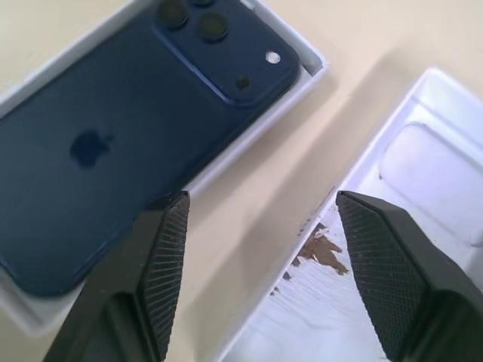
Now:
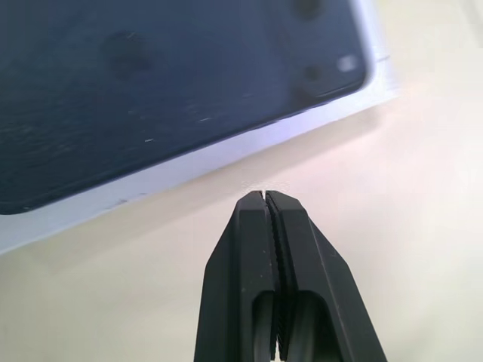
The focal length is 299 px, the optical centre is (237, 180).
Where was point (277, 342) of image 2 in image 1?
on the gripper
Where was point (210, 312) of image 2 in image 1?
on the gripper
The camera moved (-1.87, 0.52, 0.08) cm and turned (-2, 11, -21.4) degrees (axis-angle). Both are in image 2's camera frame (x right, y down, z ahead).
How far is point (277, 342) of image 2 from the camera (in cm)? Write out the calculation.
In image 1: it moves with the camera, so can't triangulate
Estimated depth ≈ 6.9 cm
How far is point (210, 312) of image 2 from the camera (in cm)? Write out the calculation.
In image 1: it moves with the camera, so can't triangulate
Estimated depth ≈ 6.0 cm
